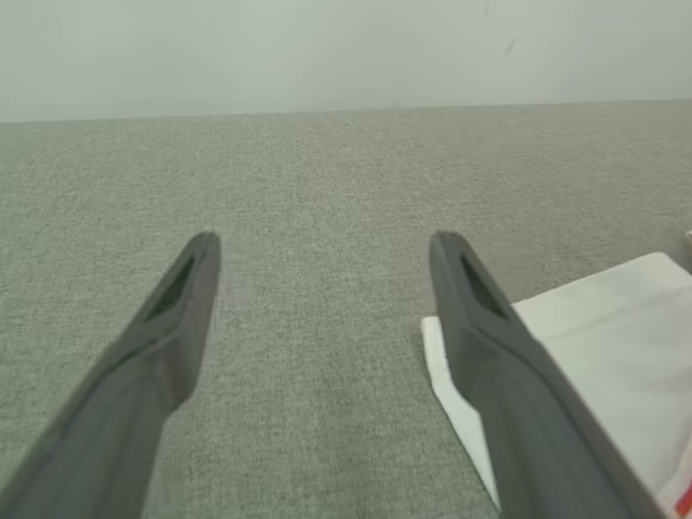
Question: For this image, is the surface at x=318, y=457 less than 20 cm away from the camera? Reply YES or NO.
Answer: YES.

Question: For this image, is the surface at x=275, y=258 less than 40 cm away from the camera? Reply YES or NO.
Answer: YES.

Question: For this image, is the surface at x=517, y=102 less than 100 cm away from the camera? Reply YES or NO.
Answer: YES.

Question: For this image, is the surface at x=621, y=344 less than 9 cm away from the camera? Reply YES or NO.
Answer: NO.

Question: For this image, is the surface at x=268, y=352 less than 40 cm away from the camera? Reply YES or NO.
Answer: YES.

